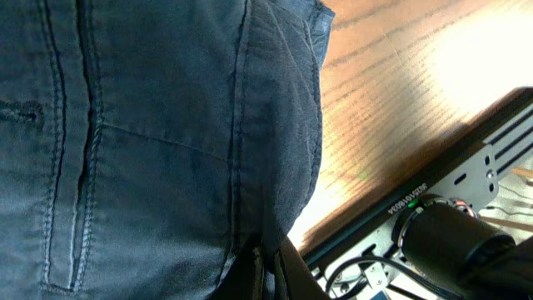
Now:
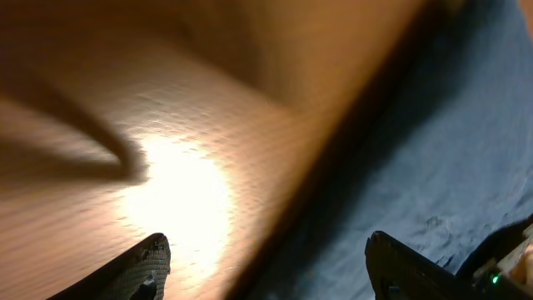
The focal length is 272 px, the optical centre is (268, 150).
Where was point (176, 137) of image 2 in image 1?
out of view
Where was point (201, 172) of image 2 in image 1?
out of view
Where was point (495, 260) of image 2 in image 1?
[428, 185]
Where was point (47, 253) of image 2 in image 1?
out of view
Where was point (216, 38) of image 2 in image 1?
out of view
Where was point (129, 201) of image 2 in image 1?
out of view
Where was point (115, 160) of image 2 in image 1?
out of view
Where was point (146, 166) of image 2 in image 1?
out of view
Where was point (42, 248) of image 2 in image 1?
out of view
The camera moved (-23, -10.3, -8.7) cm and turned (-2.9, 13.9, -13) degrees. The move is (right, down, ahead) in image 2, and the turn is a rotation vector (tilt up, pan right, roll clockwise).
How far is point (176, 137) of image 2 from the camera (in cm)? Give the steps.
Match in image 1: out of view, so can't triangulate
Estimated depth ≈ 11.1 cm
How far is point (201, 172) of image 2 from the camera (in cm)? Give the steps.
Match in image 1: out of view, so can't triangulate
Estimated depth ≈ 12.4 cm
